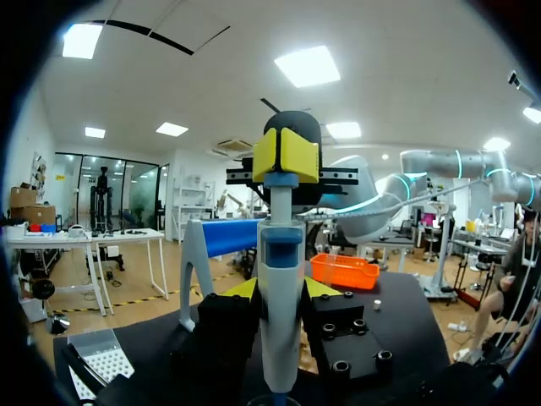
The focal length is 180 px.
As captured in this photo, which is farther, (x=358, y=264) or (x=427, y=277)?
(x=427, y=277)

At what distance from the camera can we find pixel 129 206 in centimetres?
410.1

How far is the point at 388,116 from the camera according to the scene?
2232mm

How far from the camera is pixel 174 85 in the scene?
167.3 cm

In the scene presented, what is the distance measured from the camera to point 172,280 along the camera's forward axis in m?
2.040

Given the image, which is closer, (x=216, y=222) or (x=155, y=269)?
(x=216, y=222)

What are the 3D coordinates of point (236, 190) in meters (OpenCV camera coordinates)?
(-1.484, -0.724, 6.027)

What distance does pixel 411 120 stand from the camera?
2.119 metres

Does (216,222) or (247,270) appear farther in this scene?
(247,270)

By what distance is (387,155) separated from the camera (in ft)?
12.595

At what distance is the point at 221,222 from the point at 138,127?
413.0 cm

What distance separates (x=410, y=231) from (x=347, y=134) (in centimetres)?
314.0

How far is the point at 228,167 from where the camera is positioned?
18.860 feet

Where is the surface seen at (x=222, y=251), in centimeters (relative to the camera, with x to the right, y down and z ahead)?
(-11.1, 7.8, 33.4)

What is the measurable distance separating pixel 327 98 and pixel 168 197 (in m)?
4.529

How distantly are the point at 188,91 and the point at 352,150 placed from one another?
3.681 m

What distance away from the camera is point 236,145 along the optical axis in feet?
14.015
